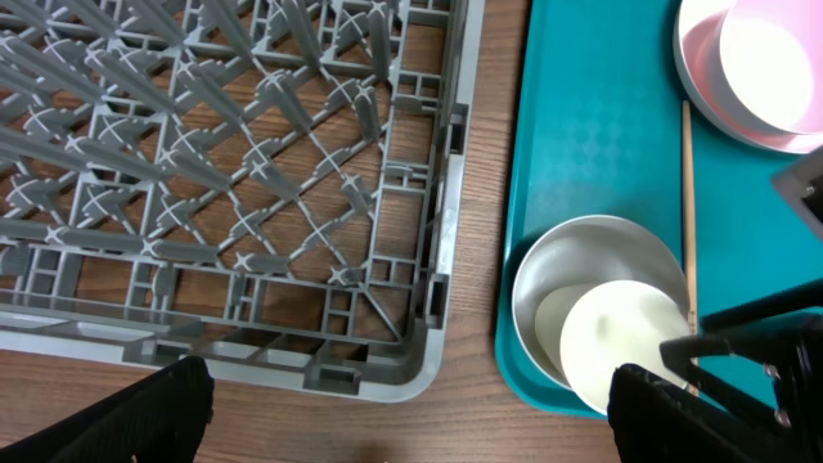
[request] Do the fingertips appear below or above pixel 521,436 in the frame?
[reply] In the frame, the fingertips are above pixel 521,436.
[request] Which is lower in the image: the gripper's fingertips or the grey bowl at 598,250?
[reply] The gripper's fingertips are lower in the image.
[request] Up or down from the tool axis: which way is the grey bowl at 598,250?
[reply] Move down.
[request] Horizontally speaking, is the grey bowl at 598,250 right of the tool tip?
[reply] Yes.
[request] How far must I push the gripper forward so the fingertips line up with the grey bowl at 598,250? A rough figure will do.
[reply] 8 in ahead.
